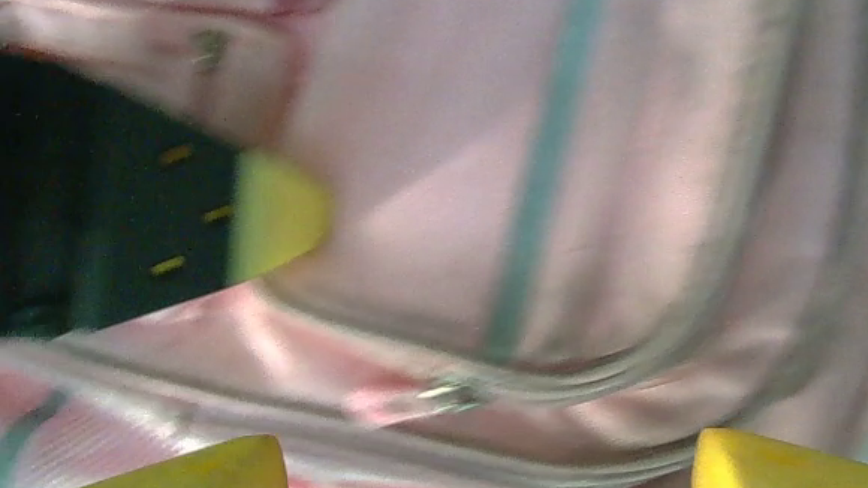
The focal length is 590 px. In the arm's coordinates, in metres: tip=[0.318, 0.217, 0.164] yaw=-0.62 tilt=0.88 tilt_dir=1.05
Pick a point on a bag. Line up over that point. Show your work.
Bag: pixel (626, 129)
Spot straight below the gripper: (524, 484)
Error right in the image ≈ 0.036 m
Error up in the image ≈ 0.089 m
Image right, in the arm's axes = (cos(yaw), sin(yaw)) = (cos(-0.62), sin(-0.62)) = (0.814, -0.581)
Image up, in the arm's axes = (-sin(yaw), cos(yaw)) = (0.581, 0.814)
Move = error right · image right + error up · image up = 0.036 · (0.814, -0.581) + 0.089 · (0.581, 0.814) = (0.081, 0.052) m
Target = tip + move = (0.318, 0.217) + (0.081, 0.052) = (0.399, 0.269) m
Distance to move = √(0.081² + 0.052²) = 0.096 m
Already lined up (within 0.02 m)? 0.096 ≥ 0.02, so no
